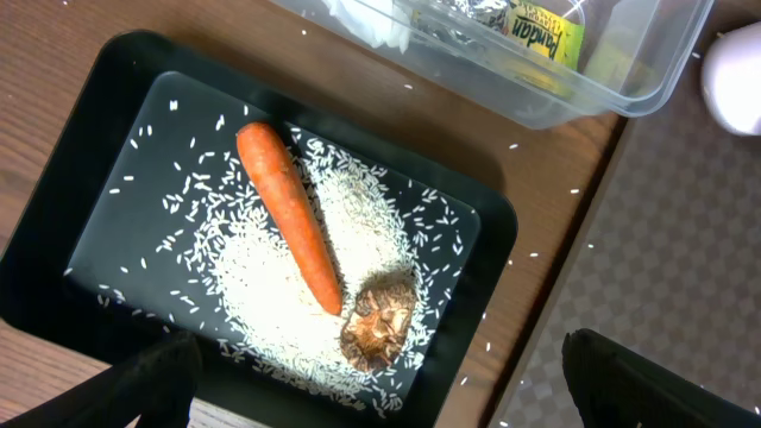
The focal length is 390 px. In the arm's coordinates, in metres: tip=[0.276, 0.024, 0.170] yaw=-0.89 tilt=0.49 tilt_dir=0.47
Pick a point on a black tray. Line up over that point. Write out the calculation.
Black tray: at (49, 307)
Where the gripper would land: (352, 267)
Error right in the picture ≈ -0.192 m
Error up in the picture ≈ -0.023 m
Picture right, in the arm's axes = (cos(yaw), sin(yaw)) = (cos(-0.89), sin(-0.89)) = (0.629, -0.777)
Picture up, in the arm's axes = (-sin(yaw), cos(yaw)) = (0.777, 0.629)
Move = error right × picture right + error up × picture up = -0.192 × (0.629, -0.777) + (-0.023) × (0.777, 0.629) = (-0.139, 0.135) m
Target = tip + move = (0.276, 0.024) + (-0.139, 0.135) = (0.137, 0.159) m
Length of the move = √((-0.139)² + 0.135²) = 0.194 m
Lined up before the move (within 0.02 m)? 0.194 ≥ 0.02, so no
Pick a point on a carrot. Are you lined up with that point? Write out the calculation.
Carrot: at (263, 152)
Where the gripper would land: (352, 267)
Error right in the picture ≈ -0.057 m
Error up in the picture ≈ 0.074 m
Picture right, in the arm's axes = (cos(yaw), sin(yaw)) = (cos(-0.89), sin(-0.89)) = (0.629, -0.777)
Picture up, in the arm's axes = (-sin(yaw), cos(yaw)) = (0.777, 0.629)
Move = error right × picture right + error up × picture up = -0.057 × (0.629, -0.777) + 0.074 × (0.777, 0.629) = (0.022, 0.091) m
Target = tip + move = (0.276, 0.024) + (0.022, 0.091) = (0.298, 0.115) m
Length of the move = √(0.022² + 0.091²) = 0.094 m
Lined up (within 0.02 m)? 0.094 ≥ 0.02, so no
